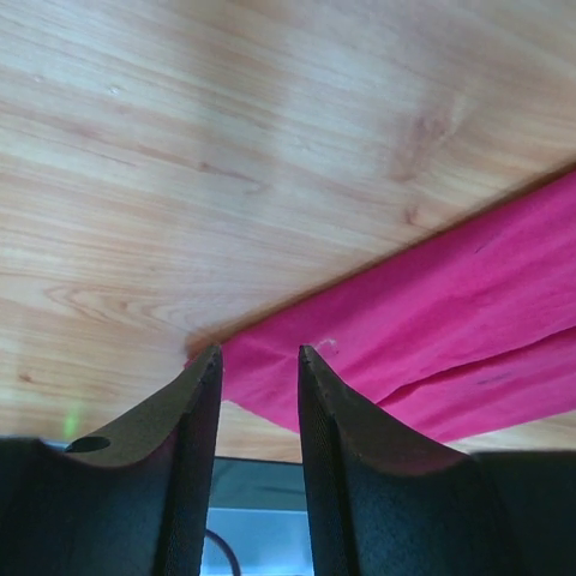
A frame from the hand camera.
Q: How far left or right should I steer the arm to line up with the cloth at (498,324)? In m, please. Round it.
A: right by 0.11
Q: How far does the hand need to go straight ahead to be even with the cloth? In m, please. Round it. Digits only.
A: 0.05
